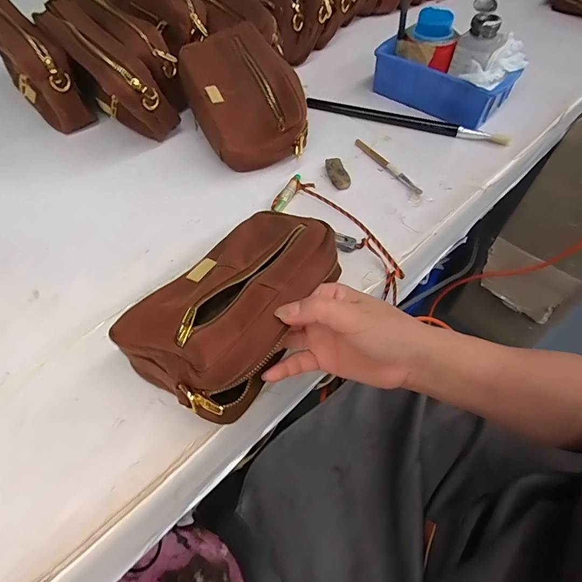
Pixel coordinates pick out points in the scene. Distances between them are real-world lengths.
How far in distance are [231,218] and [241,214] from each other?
0.01 meters

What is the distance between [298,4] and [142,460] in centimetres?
69.6

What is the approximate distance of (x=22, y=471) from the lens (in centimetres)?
30.3

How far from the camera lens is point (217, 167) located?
0.53m

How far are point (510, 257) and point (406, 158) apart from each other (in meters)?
0.63

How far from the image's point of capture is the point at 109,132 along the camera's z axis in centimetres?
57.0

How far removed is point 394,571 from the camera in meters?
0.37

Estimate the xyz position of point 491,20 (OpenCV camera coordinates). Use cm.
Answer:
(28.9, -38.9, 56.8)

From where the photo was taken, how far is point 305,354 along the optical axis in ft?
1.07

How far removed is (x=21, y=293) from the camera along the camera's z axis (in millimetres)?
407

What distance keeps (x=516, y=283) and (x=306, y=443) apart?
2.521ft

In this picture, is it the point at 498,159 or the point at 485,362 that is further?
the point at 498,159

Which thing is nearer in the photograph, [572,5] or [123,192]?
[123,192]

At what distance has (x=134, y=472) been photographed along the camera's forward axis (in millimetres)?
304

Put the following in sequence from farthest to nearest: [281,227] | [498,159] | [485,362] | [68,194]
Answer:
[498,159] → [68,194] → [281,227] → [485,362]

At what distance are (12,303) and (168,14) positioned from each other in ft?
1.48

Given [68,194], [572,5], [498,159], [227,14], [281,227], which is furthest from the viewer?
[572,5]

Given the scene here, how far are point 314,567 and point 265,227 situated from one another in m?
0.36

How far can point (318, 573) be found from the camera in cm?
40.5

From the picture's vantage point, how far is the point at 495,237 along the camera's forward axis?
39.73 inches

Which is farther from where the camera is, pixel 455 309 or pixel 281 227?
pixel 455 309

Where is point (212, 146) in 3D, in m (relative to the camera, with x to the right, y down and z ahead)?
(-0.101, -0.189, 0.533)

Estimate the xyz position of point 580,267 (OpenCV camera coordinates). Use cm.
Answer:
(67.5, -5.4, 88.9)
